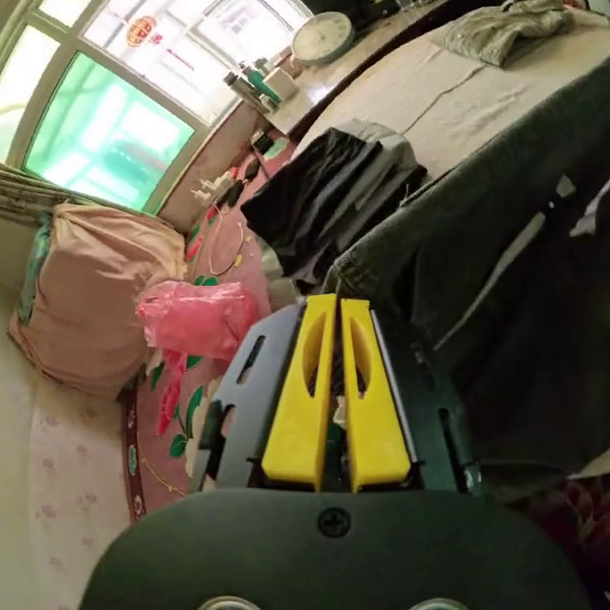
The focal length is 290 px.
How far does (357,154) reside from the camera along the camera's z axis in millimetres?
574

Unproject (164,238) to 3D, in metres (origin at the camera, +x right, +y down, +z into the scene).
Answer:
(-0.993, -0.457, 1.858)

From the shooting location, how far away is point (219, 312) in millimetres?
972

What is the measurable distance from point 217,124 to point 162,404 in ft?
5.847

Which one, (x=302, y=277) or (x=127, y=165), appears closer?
(x=302, y=277)

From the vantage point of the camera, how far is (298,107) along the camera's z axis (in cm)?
120.7

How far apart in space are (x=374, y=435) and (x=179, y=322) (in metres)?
0.941

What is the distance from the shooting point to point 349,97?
980 mm

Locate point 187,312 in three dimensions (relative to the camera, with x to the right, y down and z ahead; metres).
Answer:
(-0.388, 0.025, 0.907)

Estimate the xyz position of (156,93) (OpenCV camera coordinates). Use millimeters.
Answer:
(-1039, -1388, 1468)

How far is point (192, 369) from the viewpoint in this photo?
1.306 metres

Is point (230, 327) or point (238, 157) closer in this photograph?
point (230, 327)

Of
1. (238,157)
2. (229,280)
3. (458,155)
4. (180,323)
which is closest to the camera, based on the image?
(458,155)

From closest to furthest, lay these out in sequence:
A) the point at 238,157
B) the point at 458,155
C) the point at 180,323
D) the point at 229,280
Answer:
1. the point at 458,155
2. the point at 180,323
3. the point at 229,280
4. the point at 238,157

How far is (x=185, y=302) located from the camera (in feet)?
2.958

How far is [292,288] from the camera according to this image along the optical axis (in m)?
0.754

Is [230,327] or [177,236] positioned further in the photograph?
[177,236]

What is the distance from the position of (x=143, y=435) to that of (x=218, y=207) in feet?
5.039

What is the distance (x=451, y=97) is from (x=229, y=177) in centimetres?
136.1

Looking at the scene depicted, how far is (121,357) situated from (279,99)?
199.5cm

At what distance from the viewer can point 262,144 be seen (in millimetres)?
1536

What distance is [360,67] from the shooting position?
0.994 meters

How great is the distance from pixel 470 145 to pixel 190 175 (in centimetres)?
181.3
